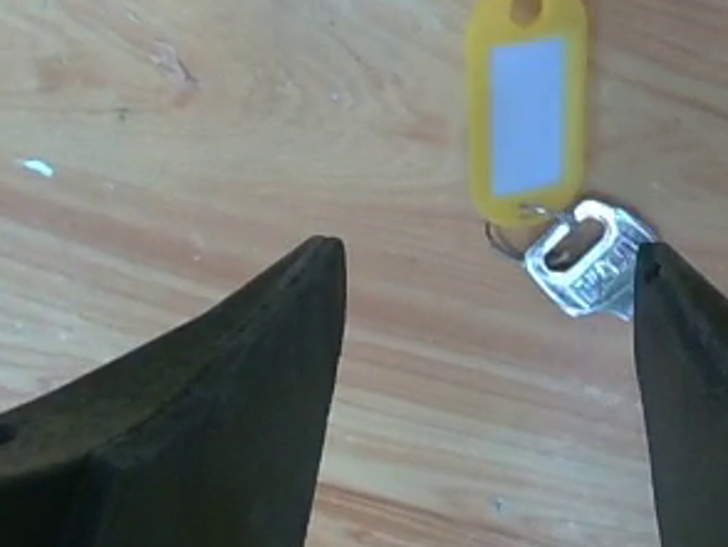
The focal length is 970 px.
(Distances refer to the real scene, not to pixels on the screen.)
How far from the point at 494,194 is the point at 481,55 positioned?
0.093 ft

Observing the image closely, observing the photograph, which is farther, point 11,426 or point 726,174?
point 726,174

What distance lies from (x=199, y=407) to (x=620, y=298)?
118mm

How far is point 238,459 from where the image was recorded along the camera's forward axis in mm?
101

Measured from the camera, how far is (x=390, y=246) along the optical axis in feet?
0.655

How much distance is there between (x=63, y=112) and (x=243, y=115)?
3.9 cm

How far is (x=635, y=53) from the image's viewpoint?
16.0 cm

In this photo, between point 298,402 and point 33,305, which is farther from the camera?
point 33,305

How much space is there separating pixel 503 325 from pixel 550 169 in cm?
4.2

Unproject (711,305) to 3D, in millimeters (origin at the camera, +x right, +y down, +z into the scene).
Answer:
(41, 4, 111)

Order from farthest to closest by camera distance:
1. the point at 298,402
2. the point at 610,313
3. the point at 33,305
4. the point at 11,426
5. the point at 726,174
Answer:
the point at 33,305, the point at 610,313, the point at 726,174, the point at 298,402, the point at 11,426

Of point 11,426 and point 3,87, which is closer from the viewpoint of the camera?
point 11,426

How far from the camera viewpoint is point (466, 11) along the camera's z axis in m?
0.165

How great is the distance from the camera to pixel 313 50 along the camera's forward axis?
0.179 meters

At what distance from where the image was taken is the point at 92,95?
0.656 ft

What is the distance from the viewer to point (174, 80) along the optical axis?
19.2 centimetres

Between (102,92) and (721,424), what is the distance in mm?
150

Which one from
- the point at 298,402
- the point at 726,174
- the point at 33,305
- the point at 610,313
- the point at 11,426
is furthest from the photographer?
the point at 33,305

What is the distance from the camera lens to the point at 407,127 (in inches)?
7.18

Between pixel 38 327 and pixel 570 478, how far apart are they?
0.422 ft

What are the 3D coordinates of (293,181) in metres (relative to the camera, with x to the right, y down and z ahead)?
(-0.014, -0.019, 0.197)

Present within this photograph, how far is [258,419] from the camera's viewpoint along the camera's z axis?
0.108m

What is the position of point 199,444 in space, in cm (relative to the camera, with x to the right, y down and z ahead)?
(-1.4, 1.4, 8.9)
